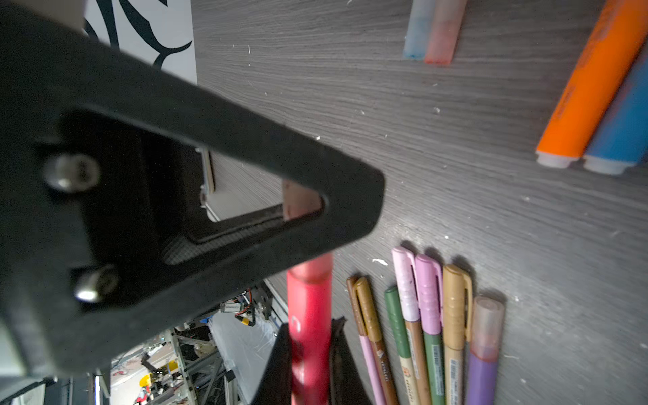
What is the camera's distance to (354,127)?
0.681ft

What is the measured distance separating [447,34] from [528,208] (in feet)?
0.35

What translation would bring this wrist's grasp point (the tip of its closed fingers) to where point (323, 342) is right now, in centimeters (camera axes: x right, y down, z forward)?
(0.5, -0.7, -1.8)

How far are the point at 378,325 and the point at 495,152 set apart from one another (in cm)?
17.3

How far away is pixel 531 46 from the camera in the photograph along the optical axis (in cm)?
11.6

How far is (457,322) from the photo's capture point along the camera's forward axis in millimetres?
159

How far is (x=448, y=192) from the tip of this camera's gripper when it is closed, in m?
0.13

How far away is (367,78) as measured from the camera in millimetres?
189

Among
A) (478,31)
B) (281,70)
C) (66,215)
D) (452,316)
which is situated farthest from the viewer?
(281,70)

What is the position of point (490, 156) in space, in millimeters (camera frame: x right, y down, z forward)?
(108, -27, 137)

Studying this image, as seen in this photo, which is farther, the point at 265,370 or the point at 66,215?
the point at 265,370

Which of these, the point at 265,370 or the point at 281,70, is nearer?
the point at 265,370

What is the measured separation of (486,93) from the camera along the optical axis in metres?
0.13

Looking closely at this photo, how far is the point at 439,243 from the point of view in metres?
0.17

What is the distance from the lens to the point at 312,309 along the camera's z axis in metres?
0.07

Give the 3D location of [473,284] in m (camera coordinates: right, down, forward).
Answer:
(0.112, 0.052, 0.157)

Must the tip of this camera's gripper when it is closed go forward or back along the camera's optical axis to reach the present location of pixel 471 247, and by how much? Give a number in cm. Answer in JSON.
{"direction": "forward", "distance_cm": 6.0}

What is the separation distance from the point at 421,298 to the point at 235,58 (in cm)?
38.6

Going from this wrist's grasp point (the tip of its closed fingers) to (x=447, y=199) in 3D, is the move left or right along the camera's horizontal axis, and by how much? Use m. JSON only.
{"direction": "right", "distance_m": 0.097}

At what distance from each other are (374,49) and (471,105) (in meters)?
0.09

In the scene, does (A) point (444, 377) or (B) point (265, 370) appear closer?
(B) point (265, 370)

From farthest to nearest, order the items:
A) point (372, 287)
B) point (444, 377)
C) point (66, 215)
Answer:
point (372, 287) → point (444, 377) → point (66, 215)

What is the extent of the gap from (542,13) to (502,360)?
191 mm

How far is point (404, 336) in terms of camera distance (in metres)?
0.20

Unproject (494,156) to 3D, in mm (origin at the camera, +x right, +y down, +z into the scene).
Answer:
(109, -27, 135)

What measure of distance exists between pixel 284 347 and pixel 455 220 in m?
0.14

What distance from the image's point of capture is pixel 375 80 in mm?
183
